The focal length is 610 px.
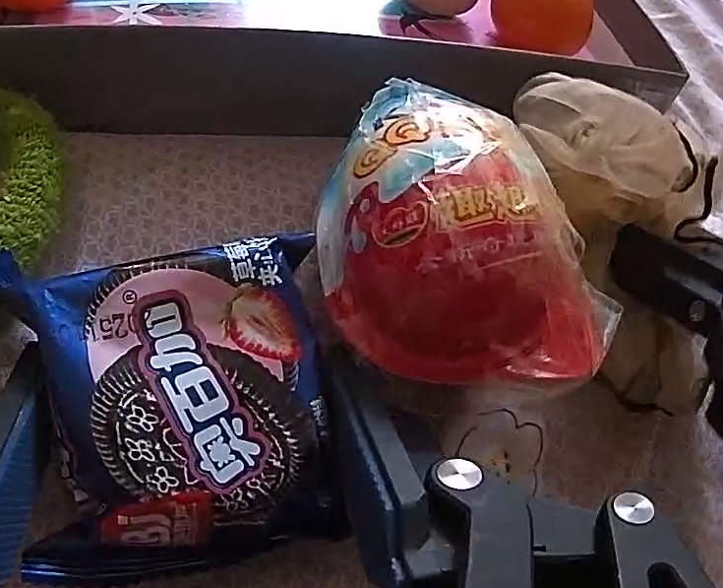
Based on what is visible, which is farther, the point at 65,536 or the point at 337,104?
the point at 337,104

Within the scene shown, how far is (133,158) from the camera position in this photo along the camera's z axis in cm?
14.7

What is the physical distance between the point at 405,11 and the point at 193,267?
0.153 metres

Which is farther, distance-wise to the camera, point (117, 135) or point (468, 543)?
point (117, 135)

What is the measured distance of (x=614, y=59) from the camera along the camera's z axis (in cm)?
22.2

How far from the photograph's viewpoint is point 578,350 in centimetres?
11.2

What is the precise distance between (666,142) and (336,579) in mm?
127

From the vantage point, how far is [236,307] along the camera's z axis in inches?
4.24

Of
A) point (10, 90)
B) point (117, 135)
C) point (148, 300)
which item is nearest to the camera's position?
point (148, 300)

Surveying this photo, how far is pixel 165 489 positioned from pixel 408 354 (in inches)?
1.90

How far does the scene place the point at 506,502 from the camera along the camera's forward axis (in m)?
0.082

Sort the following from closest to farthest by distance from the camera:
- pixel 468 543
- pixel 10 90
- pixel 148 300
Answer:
pixel 468 543
pixel 148 300
pixel 10 90

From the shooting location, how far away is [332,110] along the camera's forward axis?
0.163 metres

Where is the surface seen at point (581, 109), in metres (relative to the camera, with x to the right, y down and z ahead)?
(0.059, -0.044, 0.146)

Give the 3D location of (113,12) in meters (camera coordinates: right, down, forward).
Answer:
(-0.078, -0.091, 0.170)

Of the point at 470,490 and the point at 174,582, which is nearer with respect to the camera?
the point at 470,490

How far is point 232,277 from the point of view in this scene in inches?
4.26

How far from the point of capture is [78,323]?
9.5cm

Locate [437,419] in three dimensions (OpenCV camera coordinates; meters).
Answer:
(0.017, 0.027, 0.130)

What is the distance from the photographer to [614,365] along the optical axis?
0.149m

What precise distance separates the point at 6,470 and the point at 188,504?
0.100 ft

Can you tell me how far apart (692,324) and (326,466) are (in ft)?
0.306
